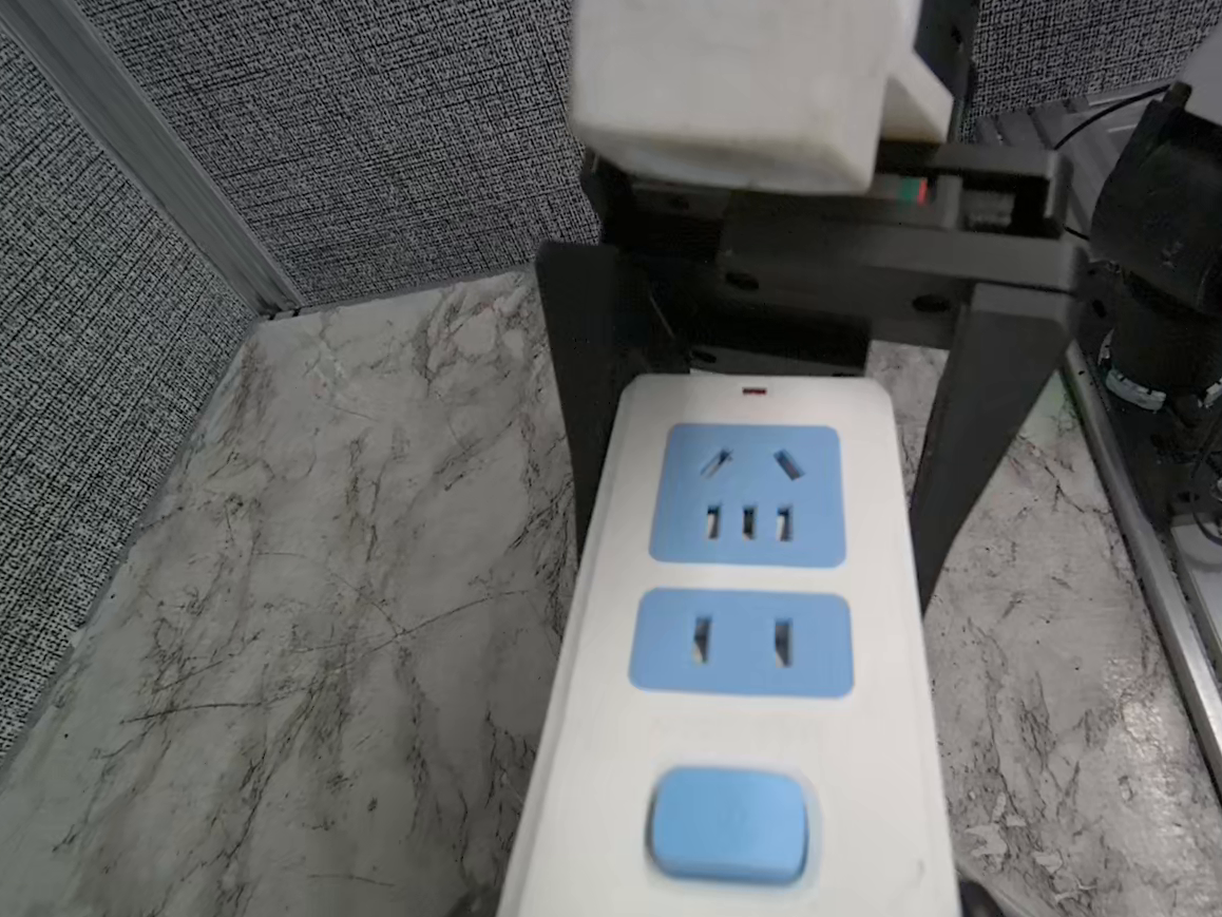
Along the viewing direction, how far away is the blue button seen at x=728, y=821? Give it in centimetres. Round it. Don't use digits. Nine centimetres
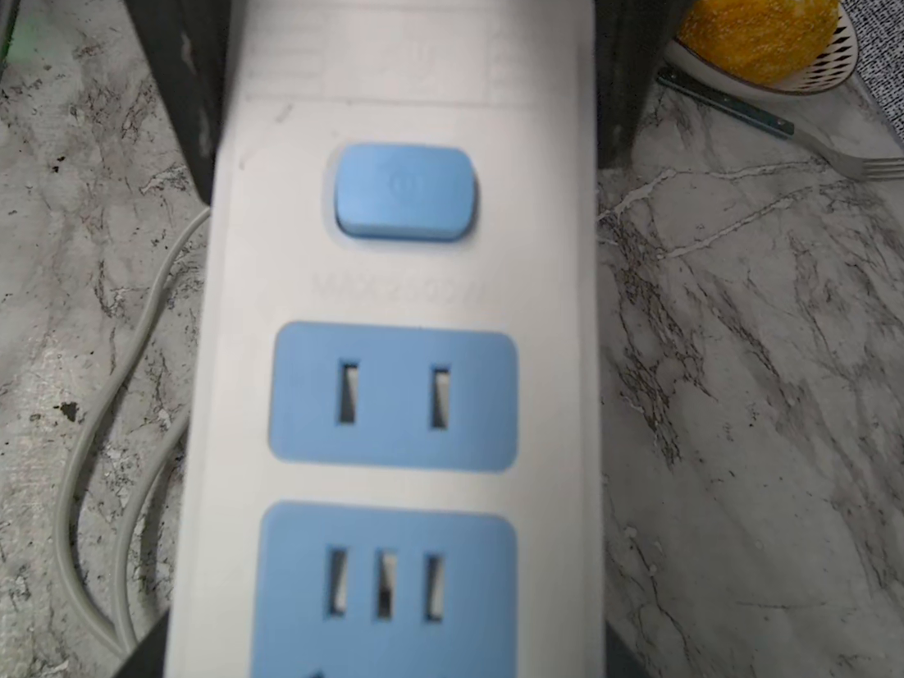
Along the viewing direction, how far away is the power strip seen at x=386, y=650? Give it in centimetres. Round it. Don't use digits. Seven centimetres
